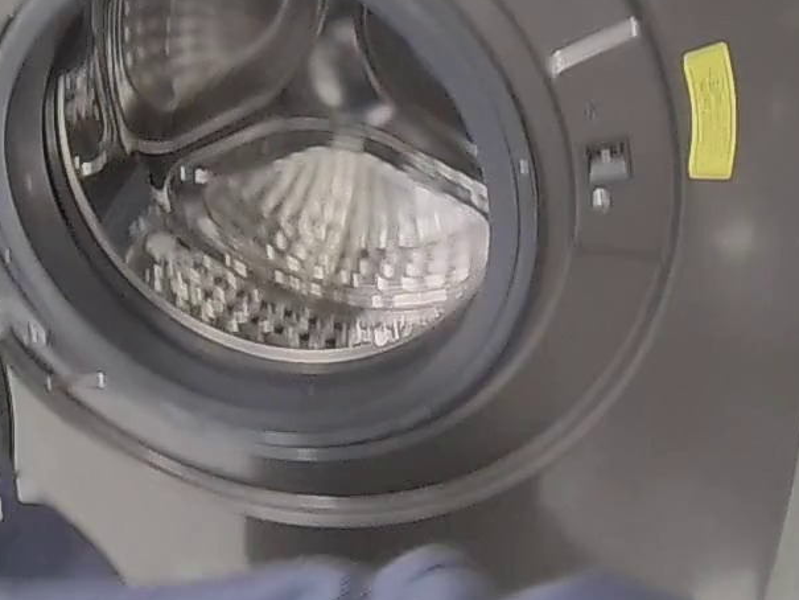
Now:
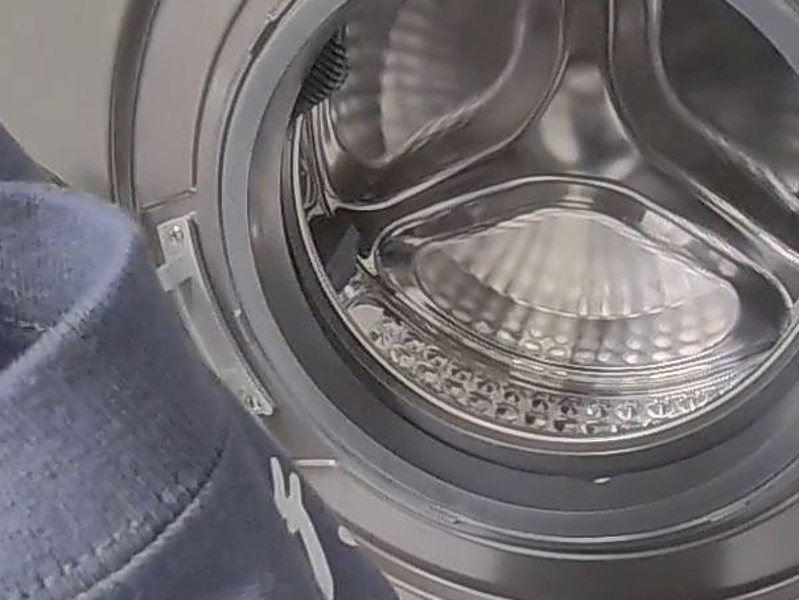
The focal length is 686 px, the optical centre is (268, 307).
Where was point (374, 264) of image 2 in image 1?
[166, 198]
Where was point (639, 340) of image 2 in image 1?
[393, 267]
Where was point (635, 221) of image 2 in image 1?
[395, 161]
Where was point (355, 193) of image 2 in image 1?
[148, 134]
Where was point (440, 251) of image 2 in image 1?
[229, 185]
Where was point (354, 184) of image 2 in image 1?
[146, 126]
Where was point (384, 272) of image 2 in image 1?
[176, 205]
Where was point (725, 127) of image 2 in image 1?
hidden
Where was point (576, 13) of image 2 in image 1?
out of view
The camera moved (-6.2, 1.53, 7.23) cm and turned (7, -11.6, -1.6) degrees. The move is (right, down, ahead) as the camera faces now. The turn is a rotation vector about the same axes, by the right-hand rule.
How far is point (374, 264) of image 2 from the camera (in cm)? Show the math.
Same point in image 1: (166, 198)
Lens distortion: small
Without the rotation = (166, 198) rotated by (-7, 11.6, 1.6) degrees = (308, 283)
Parallax in x = 308 − 374 = -66 px
Pixels from centre = 308 − 268 = 40 px
Depth = (focal length × move right − pixels from centre × move ahead) / parallax = (686 × (-6.2) − 40 × 7.23) / (-66) = (-4253.2 − 289.2) / (-66) = -4542.4 / (-66) = 68.8 cm
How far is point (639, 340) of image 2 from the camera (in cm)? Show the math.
Same point in image 1: (393, 267)
Lens distortion: too large to triangulate
Depth ≈ 54.4 cm
